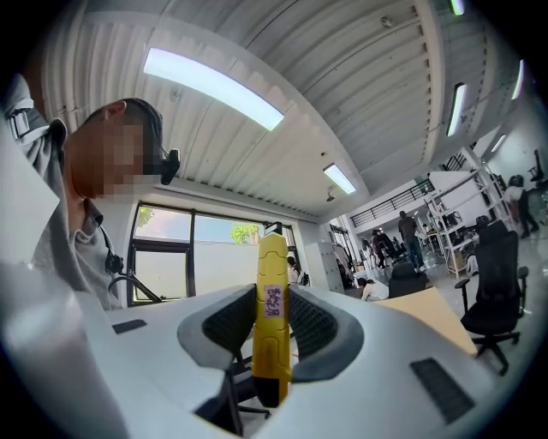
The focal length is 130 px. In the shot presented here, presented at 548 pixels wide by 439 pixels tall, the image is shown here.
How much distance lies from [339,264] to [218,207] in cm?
402.7

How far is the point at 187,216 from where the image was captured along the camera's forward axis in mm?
2155

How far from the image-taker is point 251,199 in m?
2.721

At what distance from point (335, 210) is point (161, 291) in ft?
15.666

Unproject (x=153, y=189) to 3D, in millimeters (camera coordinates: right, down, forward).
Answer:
(-1864, -526, 1585)

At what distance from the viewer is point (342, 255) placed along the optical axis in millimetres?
4172

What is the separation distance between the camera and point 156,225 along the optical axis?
5.737 ft

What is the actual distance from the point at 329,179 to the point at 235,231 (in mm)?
2317

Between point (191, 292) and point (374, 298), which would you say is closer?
point (191, 292)

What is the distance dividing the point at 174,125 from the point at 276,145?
1.317 metres

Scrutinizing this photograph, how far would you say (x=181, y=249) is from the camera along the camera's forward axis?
6.054 feet

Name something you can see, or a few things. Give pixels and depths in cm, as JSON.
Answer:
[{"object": "yellow utility knife", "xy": [272, 308], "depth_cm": 9.8}]

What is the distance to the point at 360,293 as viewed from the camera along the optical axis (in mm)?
3105

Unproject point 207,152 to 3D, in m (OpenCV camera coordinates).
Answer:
(-0.883, -0.970, 1.532)

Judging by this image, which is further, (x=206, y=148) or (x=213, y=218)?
(x=213, y=218)

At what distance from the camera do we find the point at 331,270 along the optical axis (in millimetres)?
3123

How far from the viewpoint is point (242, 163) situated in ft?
6.067

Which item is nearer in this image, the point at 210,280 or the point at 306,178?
the point at 210,280
